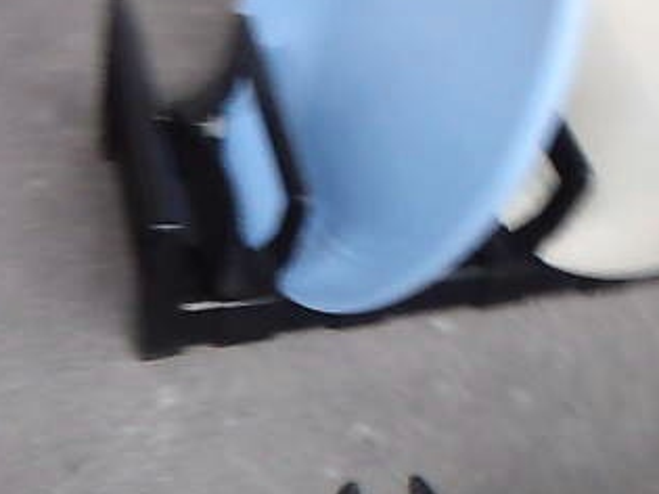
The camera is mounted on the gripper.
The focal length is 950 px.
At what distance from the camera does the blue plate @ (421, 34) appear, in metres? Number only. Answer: 0.371
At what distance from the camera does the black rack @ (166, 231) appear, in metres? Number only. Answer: 0.323
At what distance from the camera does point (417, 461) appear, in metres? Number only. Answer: 0.370
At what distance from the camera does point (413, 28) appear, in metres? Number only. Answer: 0.377
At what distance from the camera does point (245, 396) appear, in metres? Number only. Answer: 0.376
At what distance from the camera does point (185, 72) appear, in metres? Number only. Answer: 0.487
